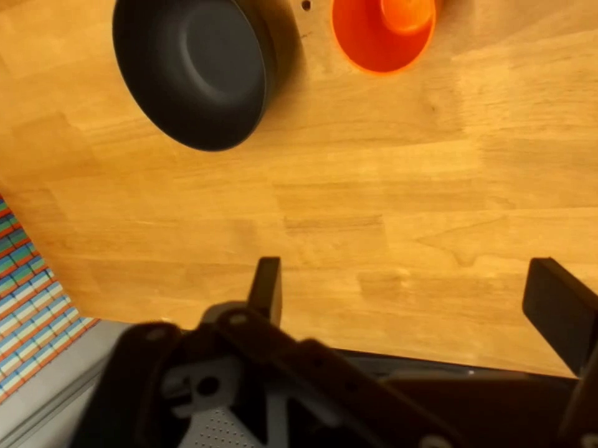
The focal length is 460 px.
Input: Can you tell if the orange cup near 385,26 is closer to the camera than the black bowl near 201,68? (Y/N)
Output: Y
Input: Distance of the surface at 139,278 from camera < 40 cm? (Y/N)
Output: N
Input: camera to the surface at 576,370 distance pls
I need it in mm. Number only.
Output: 127
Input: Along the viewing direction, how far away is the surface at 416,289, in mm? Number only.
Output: 546
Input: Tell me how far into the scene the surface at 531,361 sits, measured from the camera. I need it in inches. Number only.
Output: 20.8
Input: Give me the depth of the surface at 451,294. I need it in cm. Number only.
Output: 52.8
